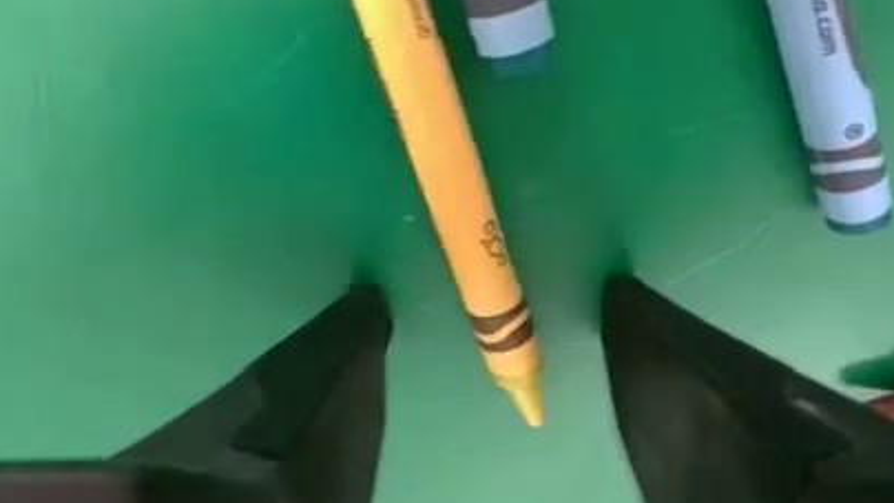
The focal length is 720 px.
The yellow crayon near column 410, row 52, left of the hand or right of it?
left
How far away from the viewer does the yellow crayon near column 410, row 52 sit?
3.4 in
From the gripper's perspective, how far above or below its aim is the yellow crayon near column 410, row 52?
up 1.6 in
